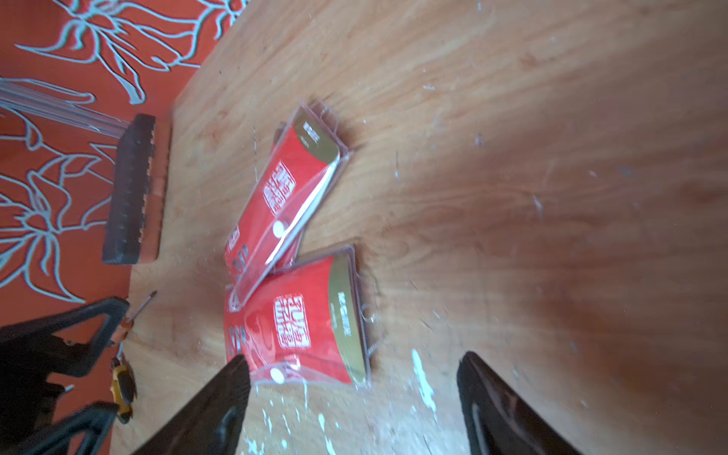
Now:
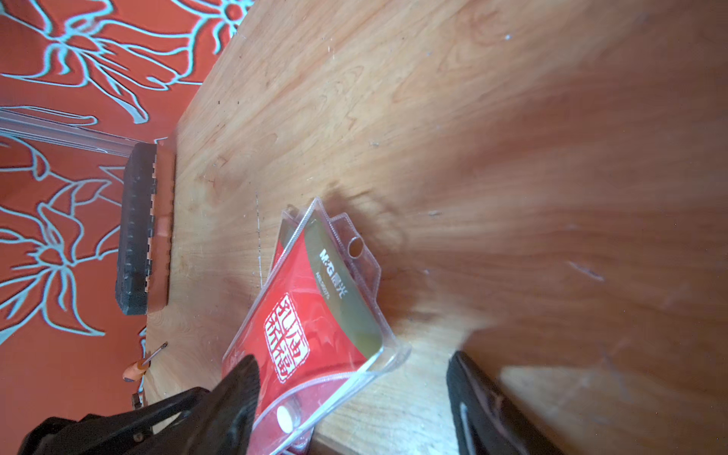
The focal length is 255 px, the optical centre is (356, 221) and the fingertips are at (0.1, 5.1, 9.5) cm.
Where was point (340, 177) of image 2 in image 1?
[316, 91]
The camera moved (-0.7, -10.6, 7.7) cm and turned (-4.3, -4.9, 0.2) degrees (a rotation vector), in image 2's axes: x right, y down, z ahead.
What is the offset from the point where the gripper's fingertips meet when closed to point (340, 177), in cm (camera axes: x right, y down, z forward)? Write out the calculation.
In image 1: (316, 91)
Lens distortion: small, but non-square pixels can throw off triangulation
Estimated depth ≈ 15.3 cm
Right of the camera ≈ -0.9 cm
Down from the camera ≈ -2.5 cm
From the fingertips = (right, down, depth) - fingertips = (-0.9, -2.5, 15.3) - (0.1, 5.1, 9.5) = (-1.0, -7.6, 5.8) cm
Between the fingers? no
